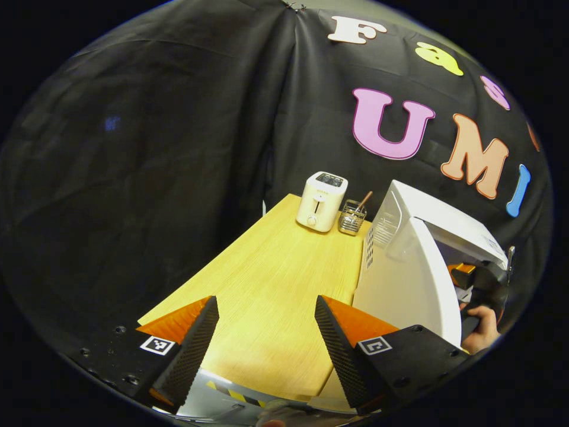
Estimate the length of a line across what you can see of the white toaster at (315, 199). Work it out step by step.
Real span: about 12.4 cm
Opposite edges: (302, 194), (339, 208)
Span in pixels = sqrt((339 - 302)^2 + (208 - 194)^2) = 40 px
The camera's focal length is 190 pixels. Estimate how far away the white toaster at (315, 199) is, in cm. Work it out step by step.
Depth = focal length * real span / span in pixels = 190 * 12.4 / 40 = 58.9 cm
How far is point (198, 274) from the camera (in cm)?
37.2
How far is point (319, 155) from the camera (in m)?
0.771
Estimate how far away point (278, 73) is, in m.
0.612
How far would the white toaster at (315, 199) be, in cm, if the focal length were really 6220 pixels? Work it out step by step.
Depth = focal length * real span / span in pixels = 6220 * 12.4 / 40 = 1928.2 cm
